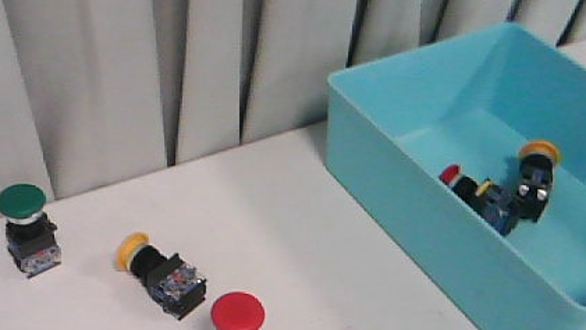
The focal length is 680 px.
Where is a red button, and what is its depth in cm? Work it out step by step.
Location: (237, 312)
Edges: (212, 314), (265, 314)
Size in the image = 265 - 212 = 53 px
True size ≈ 3.6 cm
Distance = focal length * true size / size in the image = 680 * 3.6 / 53 = 46.2 cm
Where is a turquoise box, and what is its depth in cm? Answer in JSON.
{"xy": [500, 70], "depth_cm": 73.1}
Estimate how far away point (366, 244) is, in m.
0.623
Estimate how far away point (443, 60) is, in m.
0.685
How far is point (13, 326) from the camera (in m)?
0.544
